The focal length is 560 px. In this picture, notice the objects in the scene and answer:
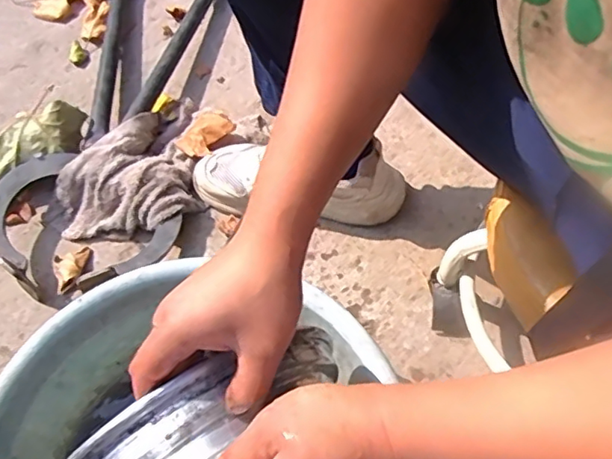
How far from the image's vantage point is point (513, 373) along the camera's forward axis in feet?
0.912

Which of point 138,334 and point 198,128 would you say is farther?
point 198,128

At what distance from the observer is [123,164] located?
27.77 inches

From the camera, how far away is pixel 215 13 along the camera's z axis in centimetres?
91.4

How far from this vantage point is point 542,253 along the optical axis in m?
0.443

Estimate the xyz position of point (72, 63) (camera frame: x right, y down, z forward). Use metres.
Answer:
(-0.363, -0.259, 0.870)

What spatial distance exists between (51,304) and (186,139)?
0.886 ft

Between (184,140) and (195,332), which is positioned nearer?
(195,332)

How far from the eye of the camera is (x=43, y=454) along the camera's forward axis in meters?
0.517

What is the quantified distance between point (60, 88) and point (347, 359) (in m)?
0.601

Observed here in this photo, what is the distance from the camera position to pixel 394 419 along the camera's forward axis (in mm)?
287

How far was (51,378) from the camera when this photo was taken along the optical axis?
516mm

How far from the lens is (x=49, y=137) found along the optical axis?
71.5 cm

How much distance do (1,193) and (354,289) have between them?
0.450 meters

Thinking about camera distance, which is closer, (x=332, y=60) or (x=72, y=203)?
(x=332, y=60)

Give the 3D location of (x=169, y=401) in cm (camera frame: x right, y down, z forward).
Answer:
(-8.3, 10.5, 34.0)

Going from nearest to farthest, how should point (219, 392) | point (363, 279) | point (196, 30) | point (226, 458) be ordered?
1. point (226, 458)
2. point (219, 392)
3. point (363, 279)
4. point (196, 30)

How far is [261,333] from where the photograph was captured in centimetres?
31.5

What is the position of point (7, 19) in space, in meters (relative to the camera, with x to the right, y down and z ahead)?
(-0.499, -0.350, 0.932)

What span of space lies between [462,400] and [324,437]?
71mm

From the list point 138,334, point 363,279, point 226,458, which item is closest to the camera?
point 226,458

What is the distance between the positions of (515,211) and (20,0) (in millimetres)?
905

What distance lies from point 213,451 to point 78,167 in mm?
471
